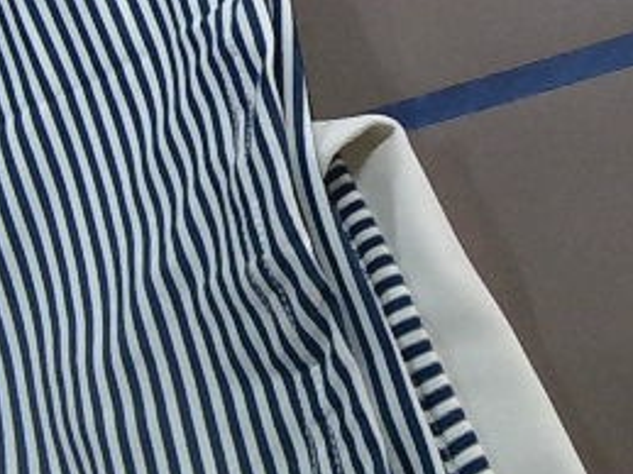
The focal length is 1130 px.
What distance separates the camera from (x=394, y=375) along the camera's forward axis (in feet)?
0.970

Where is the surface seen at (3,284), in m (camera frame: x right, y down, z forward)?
(-0.094, 0.014, 0.357)

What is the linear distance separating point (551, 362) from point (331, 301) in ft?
0.199

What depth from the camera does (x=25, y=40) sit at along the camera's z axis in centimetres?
37.4

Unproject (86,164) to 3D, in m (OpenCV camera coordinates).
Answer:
(-0.070, -0.022, 0.356)

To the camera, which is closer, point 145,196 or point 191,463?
point 191,463

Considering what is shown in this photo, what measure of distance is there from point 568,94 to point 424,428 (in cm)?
10.1

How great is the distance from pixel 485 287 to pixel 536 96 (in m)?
0.056

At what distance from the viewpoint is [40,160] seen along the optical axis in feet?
1.182

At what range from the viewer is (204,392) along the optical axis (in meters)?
0.320

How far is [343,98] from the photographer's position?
339mm

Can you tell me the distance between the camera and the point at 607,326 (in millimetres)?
290

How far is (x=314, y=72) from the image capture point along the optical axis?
34.5 centimetres

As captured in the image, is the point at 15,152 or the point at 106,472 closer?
the point at 106,472

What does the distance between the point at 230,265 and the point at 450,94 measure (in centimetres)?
8.0

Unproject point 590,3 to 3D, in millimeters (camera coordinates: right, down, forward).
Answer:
(78, -67, 313)

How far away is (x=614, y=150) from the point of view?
30.0 cm

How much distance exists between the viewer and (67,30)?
1.205 feet
